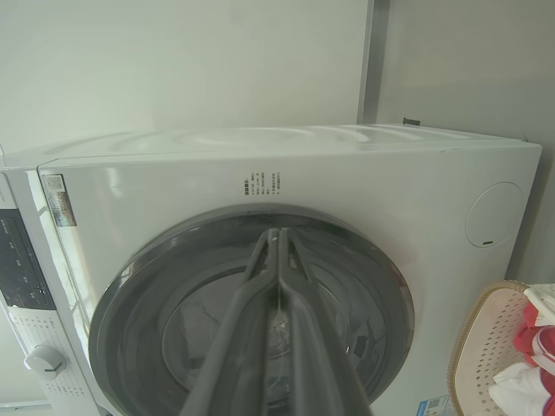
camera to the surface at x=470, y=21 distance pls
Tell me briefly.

Maybe 595 mm.

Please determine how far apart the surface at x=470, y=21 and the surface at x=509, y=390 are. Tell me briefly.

Around 701 mm.

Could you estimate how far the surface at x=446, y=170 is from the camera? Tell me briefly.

407 mm or so.

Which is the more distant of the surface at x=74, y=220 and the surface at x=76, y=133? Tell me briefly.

The surface at x=76, y=133, it's more distant.

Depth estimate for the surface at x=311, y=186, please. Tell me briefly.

Approximately 390 mm.

